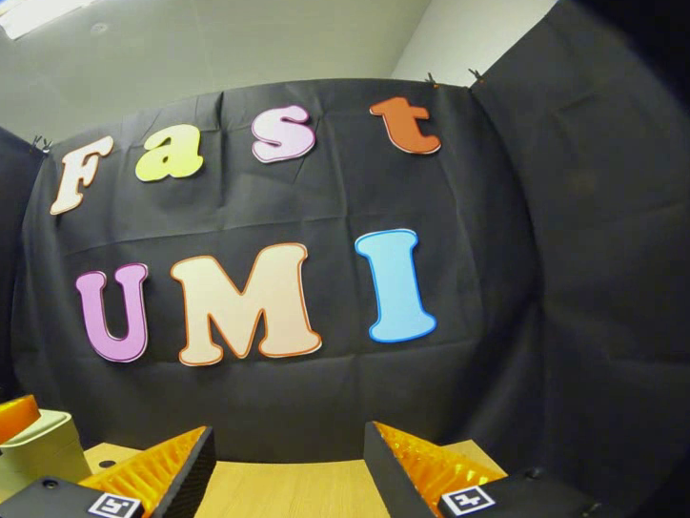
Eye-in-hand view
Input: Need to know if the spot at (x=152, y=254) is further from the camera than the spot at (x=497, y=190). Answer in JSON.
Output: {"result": false}
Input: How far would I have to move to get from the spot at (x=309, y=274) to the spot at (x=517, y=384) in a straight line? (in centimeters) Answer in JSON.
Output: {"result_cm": 67}
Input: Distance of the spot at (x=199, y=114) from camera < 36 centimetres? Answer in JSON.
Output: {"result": false}
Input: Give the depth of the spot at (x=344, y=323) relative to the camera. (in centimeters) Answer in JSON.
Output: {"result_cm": 69}
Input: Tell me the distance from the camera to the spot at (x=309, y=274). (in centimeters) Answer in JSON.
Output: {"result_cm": 72}
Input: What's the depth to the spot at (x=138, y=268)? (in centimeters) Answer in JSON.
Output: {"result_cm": 68}
